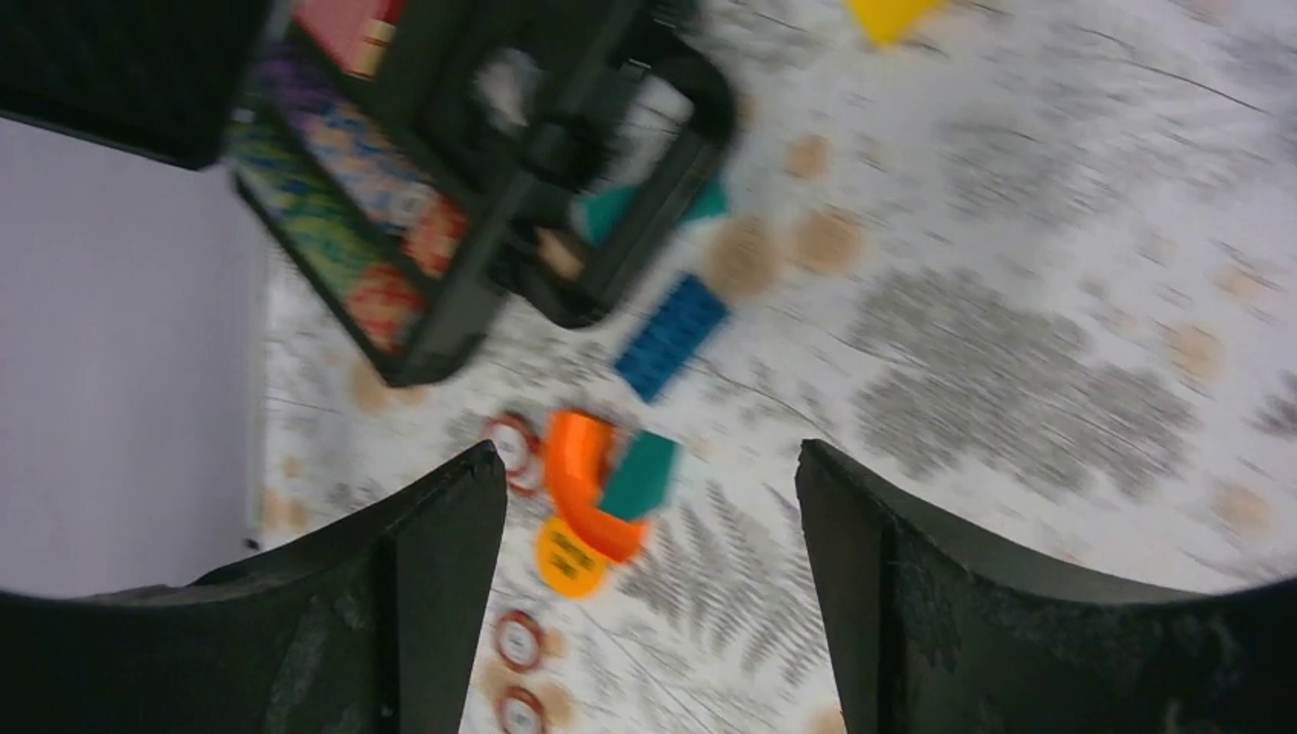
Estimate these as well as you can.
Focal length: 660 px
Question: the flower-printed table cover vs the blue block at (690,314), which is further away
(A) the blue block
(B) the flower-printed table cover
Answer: A

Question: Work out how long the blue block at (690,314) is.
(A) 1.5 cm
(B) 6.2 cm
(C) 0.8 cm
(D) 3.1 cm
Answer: B

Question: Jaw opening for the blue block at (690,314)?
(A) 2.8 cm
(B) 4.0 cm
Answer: A

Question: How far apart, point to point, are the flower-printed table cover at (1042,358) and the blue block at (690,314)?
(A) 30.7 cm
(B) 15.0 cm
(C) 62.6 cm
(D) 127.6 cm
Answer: B

